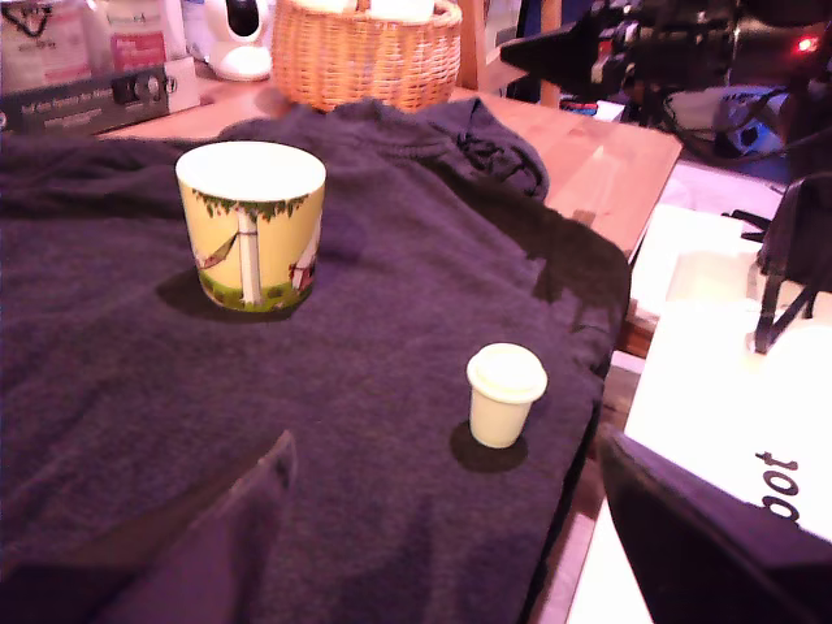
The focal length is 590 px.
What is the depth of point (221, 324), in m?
0.34
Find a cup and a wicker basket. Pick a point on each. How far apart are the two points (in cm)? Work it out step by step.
Cup: pixel (252, 194), depth ≈ 32.0 cm
Wicker basket: pixel (336, 59), depth ≈ 63.7 cm
Difference across the image ≈ 21.2 cm
Depth difference = 63.7 − 32.0 = 31.7 cm
Distance = √(difference across the image² + depth difference²) = √(21.2² + 31.7²) = 38.1 cm
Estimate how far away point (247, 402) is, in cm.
29.4
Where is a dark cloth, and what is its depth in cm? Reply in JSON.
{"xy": [137, 384], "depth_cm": 29.7}
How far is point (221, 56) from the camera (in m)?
0.77
